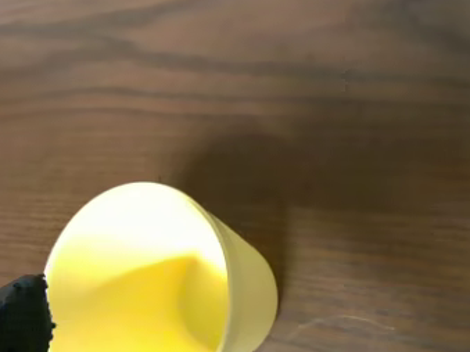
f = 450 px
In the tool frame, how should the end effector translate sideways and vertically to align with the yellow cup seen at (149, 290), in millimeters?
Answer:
The alignment correction needed for the yellow cup seen at (149, 290) in the tool frame is 47 millimeters to the left and 79 millimeters down.
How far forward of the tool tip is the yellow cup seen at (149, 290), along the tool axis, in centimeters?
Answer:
The yellow cup seen at (149, 290) is 8.2 centimeters ahead.
